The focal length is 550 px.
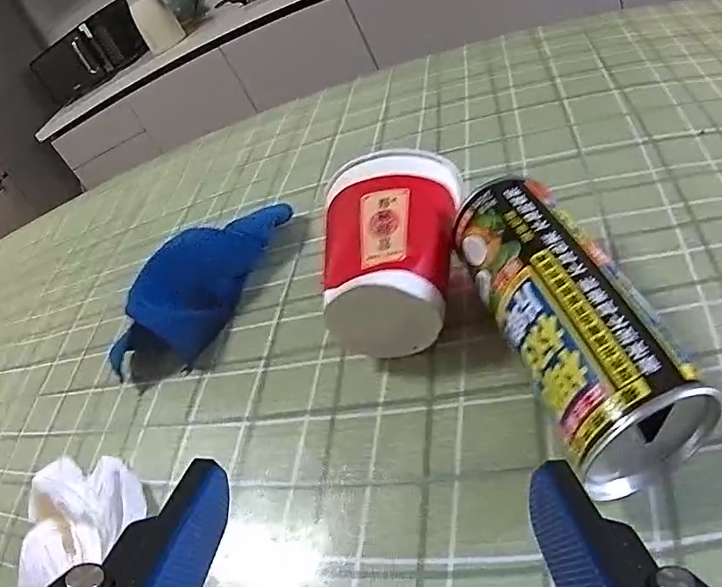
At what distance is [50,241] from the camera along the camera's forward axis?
0.595 meters

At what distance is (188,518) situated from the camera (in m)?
0.093

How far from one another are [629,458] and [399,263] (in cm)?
11.7

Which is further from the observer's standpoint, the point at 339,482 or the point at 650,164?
the point at 650,164

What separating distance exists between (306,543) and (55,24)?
103.92 inches

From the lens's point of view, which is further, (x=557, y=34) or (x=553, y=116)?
(x=557, y=34)

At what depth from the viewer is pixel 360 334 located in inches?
9.31

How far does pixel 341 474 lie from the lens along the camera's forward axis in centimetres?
21.7

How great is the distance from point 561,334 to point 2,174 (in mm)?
2192

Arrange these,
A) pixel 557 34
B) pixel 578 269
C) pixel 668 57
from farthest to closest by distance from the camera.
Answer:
pixel 557 34, pixel 668 57, pixel 578 269

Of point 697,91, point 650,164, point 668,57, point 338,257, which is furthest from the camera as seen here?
point 668,57

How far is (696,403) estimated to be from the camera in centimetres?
13.5

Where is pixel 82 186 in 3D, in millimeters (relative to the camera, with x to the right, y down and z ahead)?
(-1192, -473, 2105)

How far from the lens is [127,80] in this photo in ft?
5.441

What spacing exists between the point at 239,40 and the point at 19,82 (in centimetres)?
113.6

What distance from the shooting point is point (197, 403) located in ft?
0.927

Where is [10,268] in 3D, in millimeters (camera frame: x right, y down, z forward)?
(-458, -39, 610)

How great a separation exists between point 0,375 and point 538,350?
466mm

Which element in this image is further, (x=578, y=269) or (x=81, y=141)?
(x=81, y=141)

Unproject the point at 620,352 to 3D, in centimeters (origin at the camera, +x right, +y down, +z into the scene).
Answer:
(7.6, 1.7, 14.7)

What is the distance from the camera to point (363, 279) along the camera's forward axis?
0.718ft

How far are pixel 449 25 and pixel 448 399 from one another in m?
1.454

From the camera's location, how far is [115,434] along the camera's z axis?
0.294 m
